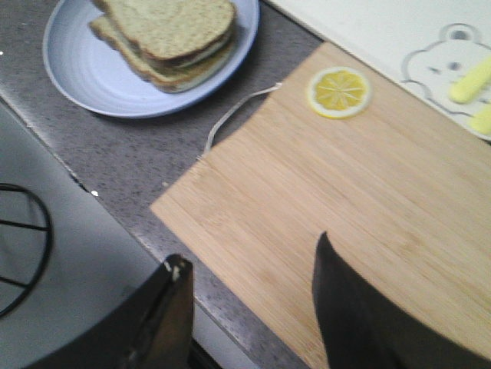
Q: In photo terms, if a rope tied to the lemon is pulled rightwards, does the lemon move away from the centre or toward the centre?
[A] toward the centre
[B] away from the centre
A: B
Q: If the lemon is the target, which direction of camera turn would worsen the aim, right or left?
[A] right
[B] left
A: B
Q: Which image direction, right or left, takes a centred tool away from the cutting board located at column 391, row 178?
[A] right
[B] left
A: B
